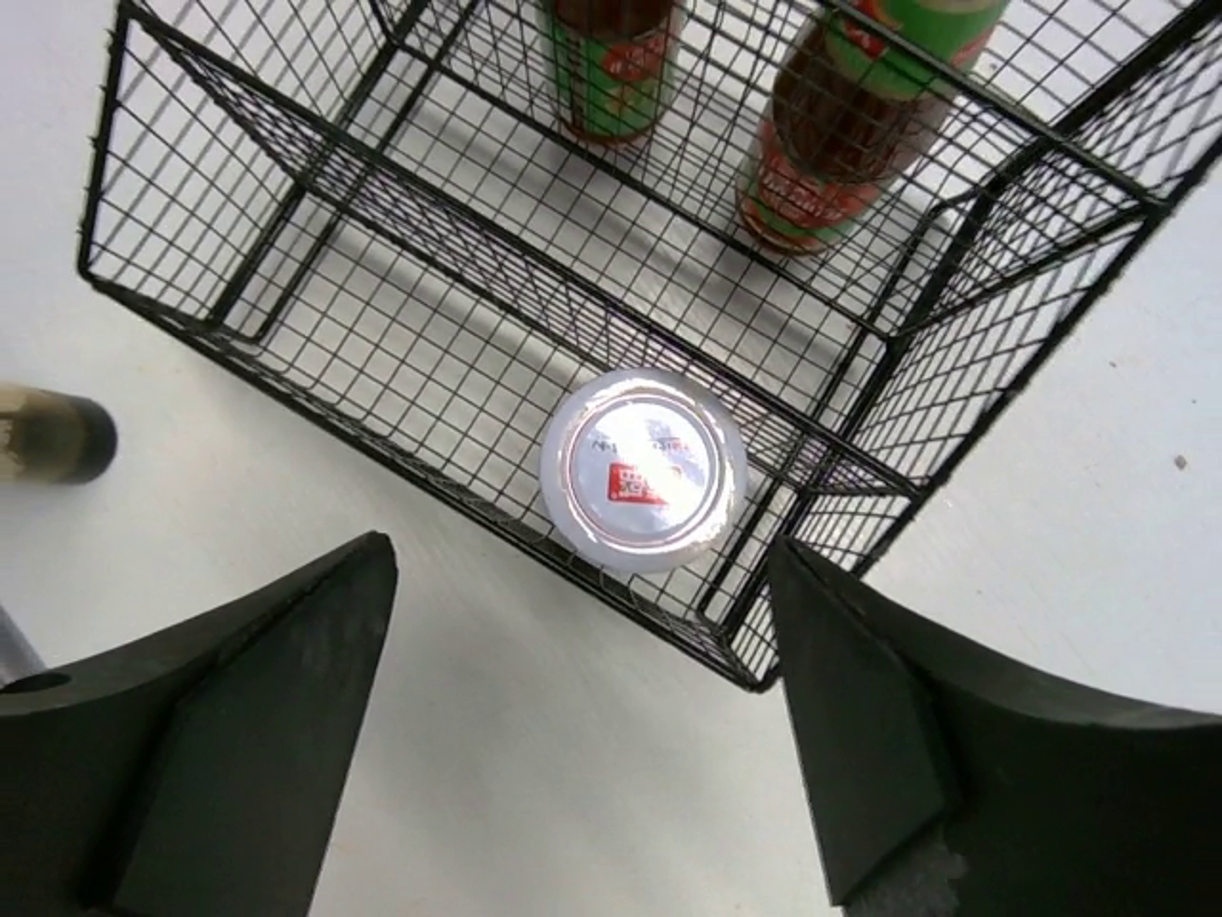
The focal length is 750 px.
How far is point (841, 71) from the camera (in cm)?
19.3
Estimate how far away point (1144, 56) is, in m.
0.222
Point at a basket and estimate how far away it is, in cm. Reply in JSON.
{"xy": [493, 237], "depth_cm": 20.6}
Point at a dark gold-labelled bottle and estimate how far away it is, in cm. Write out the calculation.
Position in the image: (58, 438)
Endpoints: (59, 394), (59, 482)
Span in the image = 482 - 394 = 88 px
Physical span: about 3.9 cm
Depth = focal length * physical span / span in the image = 750 * 3.9 / 88 = 33.2 cm
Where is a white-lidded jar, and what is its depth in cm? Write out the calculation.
Position in the image: (642, 467)
Endpoints: (541, 470), (745, 470)
Span in the image = 745 - 541 = 204 px
Physical span: about 5.9 cm
Depth = focal length * physical span / span in the image = 750 * 5.9 / 204 = 21.7 cm
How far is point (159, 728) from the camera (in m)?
0.069
